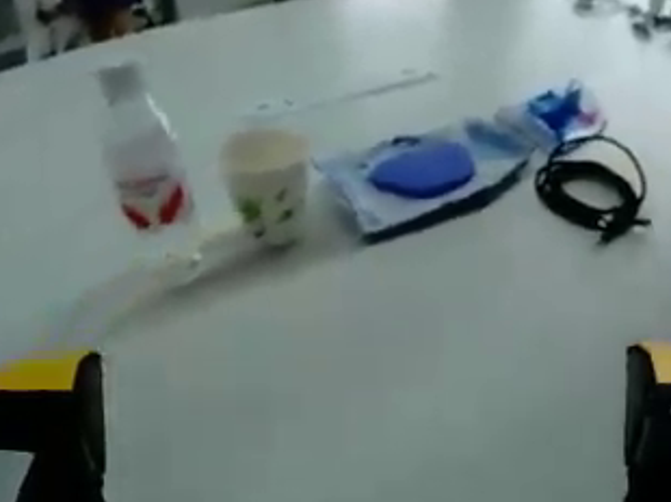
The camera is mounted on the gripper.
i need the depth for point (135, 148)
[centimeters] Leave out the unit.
26.6
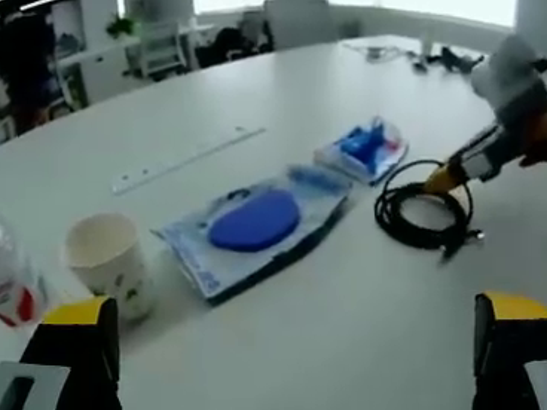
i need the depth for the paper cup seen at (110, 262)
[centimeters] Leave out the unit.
20.9
